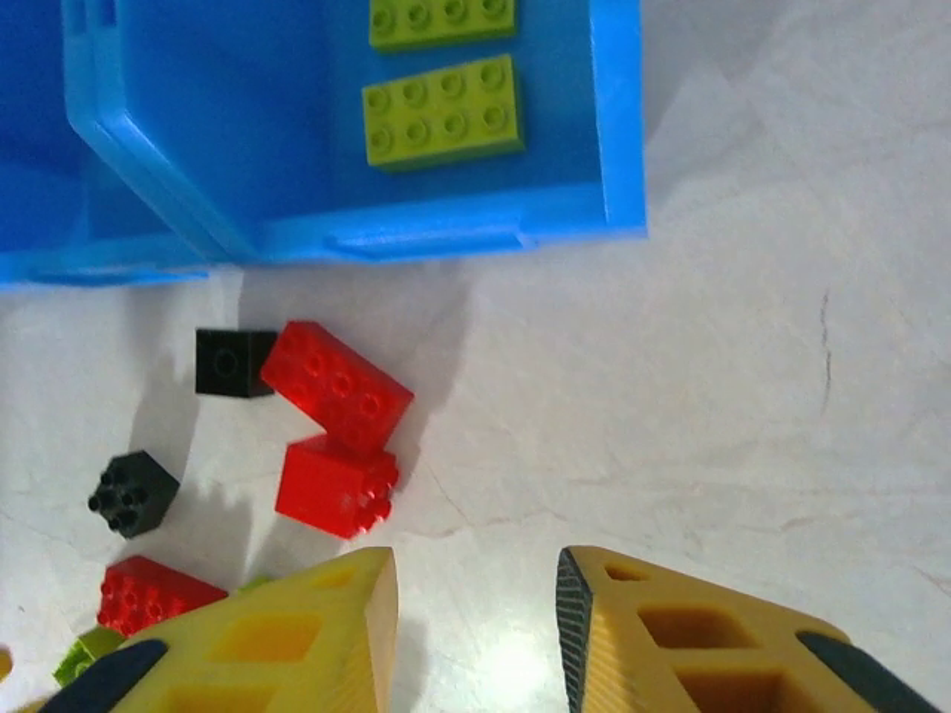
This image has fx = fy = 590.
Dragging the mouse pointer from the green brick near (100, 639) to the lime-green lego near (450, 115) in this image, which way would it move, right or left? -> right
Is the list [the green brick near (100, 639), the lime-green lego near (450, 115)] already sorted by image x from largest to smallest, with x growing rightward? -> no
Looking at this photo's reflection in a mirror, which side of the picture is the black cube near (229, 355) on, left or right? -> right
